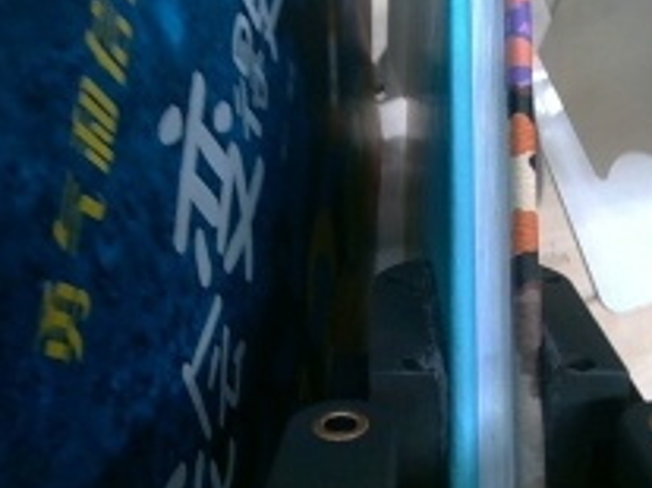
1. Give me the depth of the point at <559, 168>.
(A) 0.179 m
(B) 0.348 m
B
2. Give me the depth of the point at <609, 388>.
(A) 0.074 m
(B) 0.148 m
A
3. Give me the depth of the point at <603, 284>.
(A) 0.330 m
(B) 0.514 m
A
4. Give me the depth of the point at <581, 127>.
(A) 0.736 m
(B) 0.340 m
B
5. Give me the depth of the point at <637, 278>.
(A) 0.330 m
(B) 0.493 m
A
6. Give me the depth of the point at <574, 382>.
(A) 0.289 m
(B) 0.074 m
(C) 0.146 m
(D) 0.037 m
B
